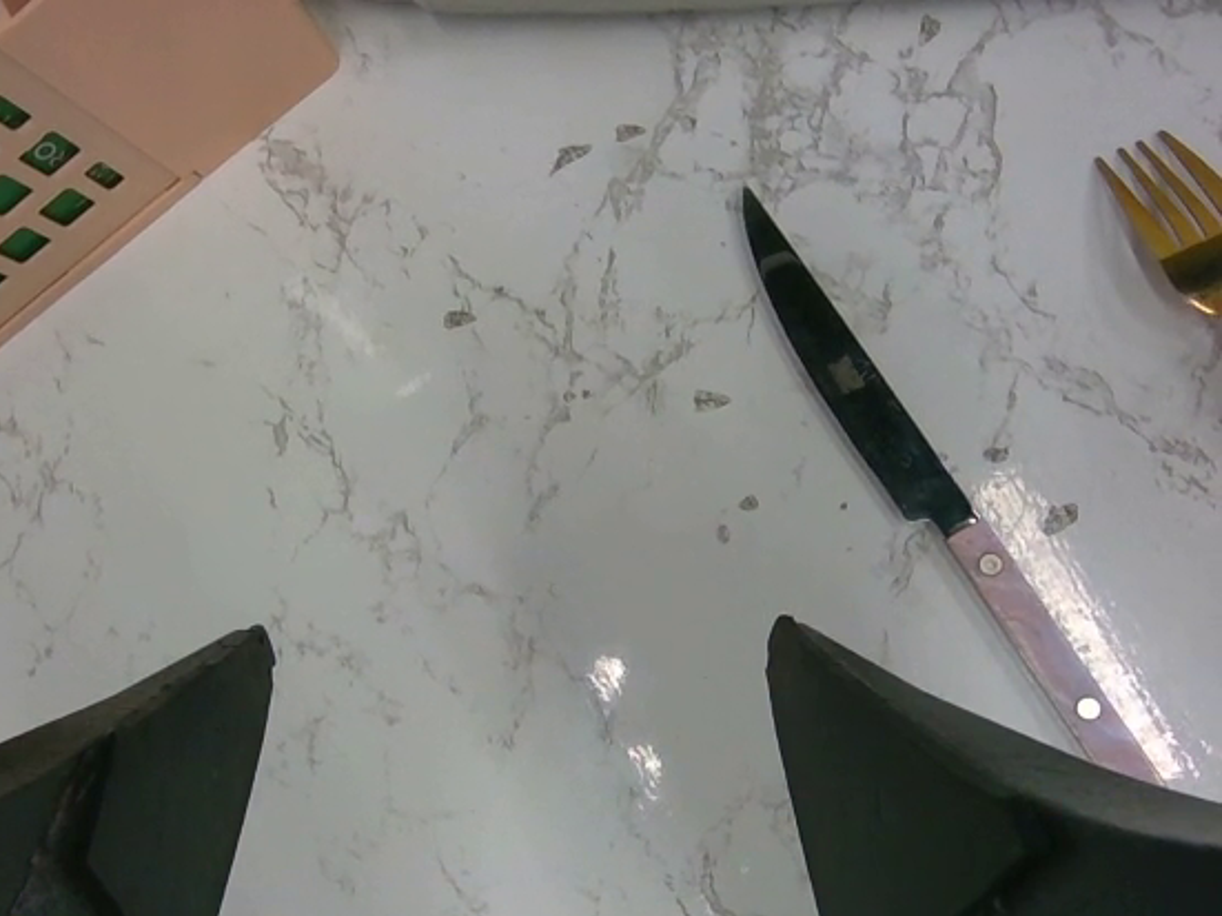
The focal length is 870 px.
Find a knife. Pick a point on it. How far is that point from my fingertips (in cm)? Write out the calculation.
Where the fingertips would meet: at (514, 644), depth ~ 14.9 cm
Knife: at (868, 433), depth ~ 25.2 cm
Ahead = object depth - fingertip depth = 25.2 - 14.9 = 10.3 cm
Right of the fingertips ~ 10.2 cm
Down from the fingertips ~ -4.8 cm
Distance = sqrt(ahead**2 + right**2 + down**2) = sqrt(10.3**2 + 10.2**2 + (-4.8)**2) = 15.3 cm
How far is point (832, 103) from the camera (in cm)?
26.1
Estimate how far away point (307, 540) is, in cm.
29.3
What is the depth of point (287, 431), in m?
0.296
